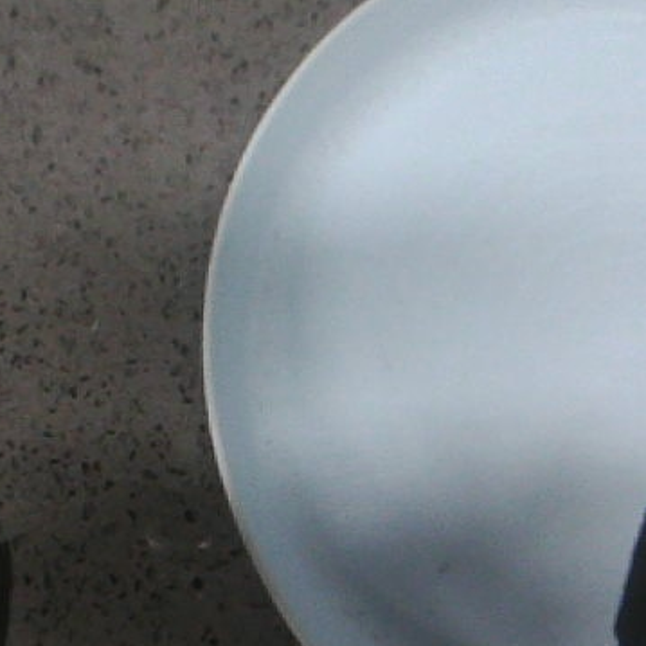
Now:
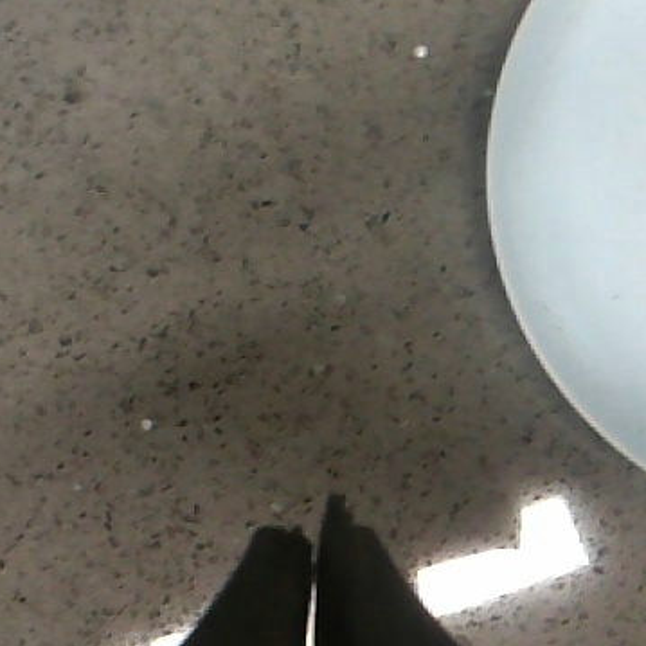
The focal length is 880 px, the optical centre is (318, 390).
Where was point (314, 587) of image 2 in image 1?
on the gripper
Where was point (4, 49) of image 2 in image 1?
out of view
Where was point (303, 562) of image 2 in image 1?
on the gripper
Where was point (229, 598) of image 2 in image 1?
on the gripper
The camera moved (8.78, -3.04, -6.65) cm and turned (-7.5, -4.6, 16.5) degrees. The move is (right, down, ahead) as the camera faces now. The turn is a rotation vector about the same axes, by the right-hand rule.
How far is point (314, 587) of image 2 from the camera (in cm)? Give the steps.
In image 1: it moves with the camera, so can't triangulate
Depth by eye ≈ 11.4 cm
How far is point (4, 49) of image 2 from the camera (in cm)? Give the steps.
In image 1: out of view, so can't triangulate
Depth by eye ≈ 25.1 cm
